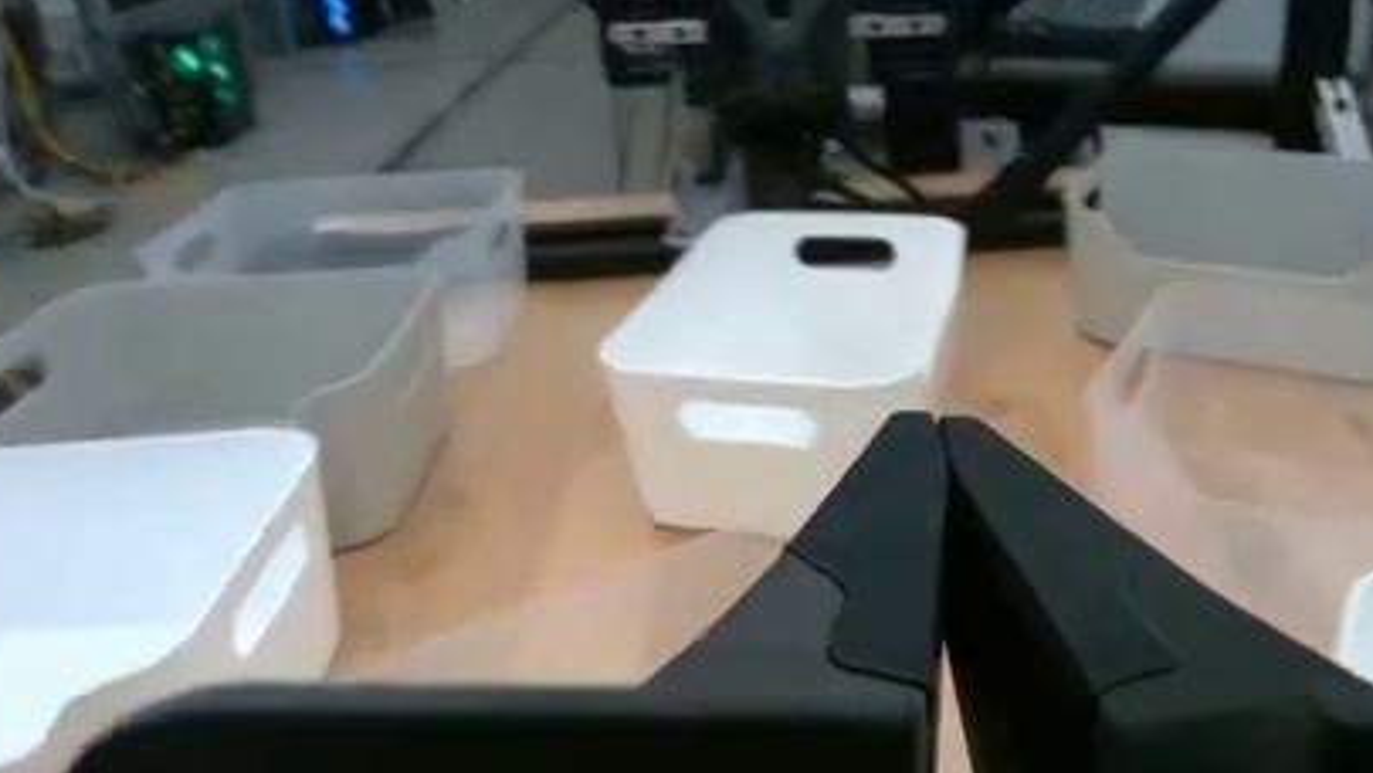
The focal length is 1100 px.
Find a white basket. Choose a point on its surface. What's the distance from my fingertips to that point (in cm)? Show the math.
Where the fingertips would meet: pixel (928, 479), depth: about 11.0 cm
White basket: pixel (767, 337), depth: about 61.2 cm
Forward = object depth - fingertip depth = 61.2 - 11.0 = 50.2 cm
Right of the fingertips: about -4.3 cm
Down from the fingertips: about 0.9 cm
Total distance = sqrt(forward^2 + right^2 + down^2) = sqrt(50.2^2 + (-4.3)^2 + 0.9^2) = 50.4 cm
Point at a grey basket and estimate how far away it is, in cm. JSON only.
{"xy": [286, 347], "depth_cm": 57.1}
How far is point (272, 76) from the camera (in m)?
4.738
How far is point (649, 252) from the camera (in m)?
0.760
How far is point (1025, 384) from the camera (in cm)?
59.1
